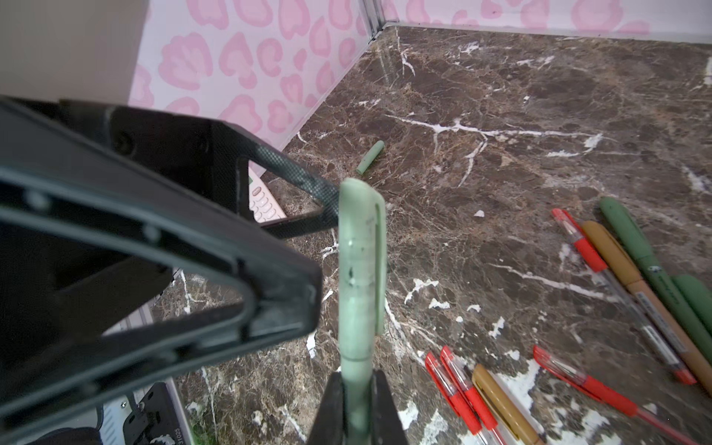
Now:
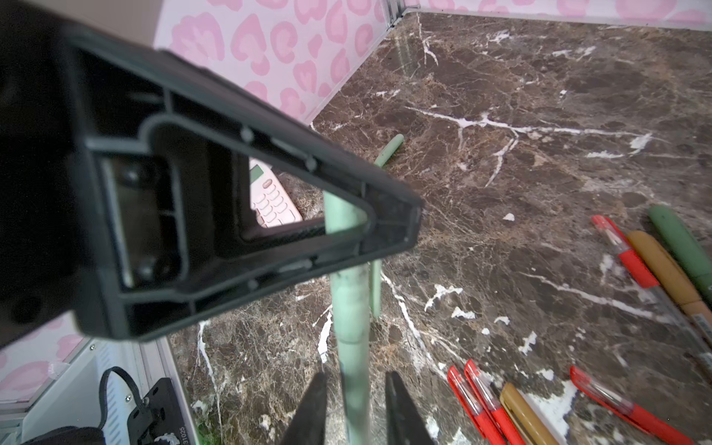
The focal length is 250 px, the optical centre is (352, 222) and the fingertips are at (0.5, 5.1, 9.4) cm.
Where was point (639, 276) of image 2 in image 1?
[591, 261]
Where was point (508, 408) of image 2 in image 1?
[480, 387]
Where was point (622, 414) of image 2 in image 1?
[578, 385]
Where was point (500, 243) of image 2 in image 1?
[471, 237]
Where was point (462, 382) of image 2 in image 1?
[438, 367]
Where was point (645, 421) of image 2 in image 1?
[597, 391]
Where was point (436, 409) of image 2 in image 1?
[415, 393]
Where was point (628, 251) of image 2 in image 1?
[581, 240]
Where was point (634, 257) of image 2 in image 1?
[587, 245]
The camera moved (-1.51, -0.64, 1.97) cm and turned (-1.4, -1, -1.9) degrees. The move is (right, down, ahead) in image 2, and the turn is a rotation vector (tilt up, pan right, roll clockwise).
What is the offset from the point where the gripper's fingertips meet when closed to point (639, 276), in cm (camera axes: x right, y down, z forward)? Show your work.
In image 1: (591, 261)
Lens distortion: small
With the camera's turn undone = (591, 261) rotated by (1.4, 1, 1.9) degrees = (597, 263)
Parallax in x = 597 - 639 = -42 px
Pixels from centre = 597 - 352 = 245 px
Depth = (focal length * move right - pixels from centre * move ahead) / parallax = (250 * (-1.51) - 245 * 1.97) / (-42) = (-377.5 - 482.65) / (-42) = -860.15 / (-42) = 20.5 cm
Right of the camera: about 23.6 cm
Down from the camera: about 4.1 cm
Offset = (right, down, depth) - fingertips = (23.6, 4.1, 20.5) - (0.5, 5.1, 9.4) = (23.1, -1.0, 11.1) cm
Between the fingers? no
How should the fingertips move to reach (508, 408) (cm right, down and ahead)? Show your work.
In image 1: (480, 387)
Lens distortion: small
With the camera's turn undone = (480, 387) rotated by (1.4, 1, 1.9) degrees = (478, 384)
Parallax in x = 478 - 508 = -30 px
Pixels from centre = 478 - 352 = 126 px
Depth = (focal length * move right - pixels from centre * move ahead) / parallax = (250 * (-1.51) - 126 * 1.97) / (-30) = (-377.5 - 248.22) / (-30) = -625.72 / (-30) = 20.9 cm
Right of the camera: about 13.1 cm
Down from the camera: about 14.5 cm
Offset = (right, down, depth) - fingertips = (13.1, 14.5, 20.9) - (0.5, 5.1, 9.4) = (12.6, 9.4, 11.5) cm
Between the fingers? no
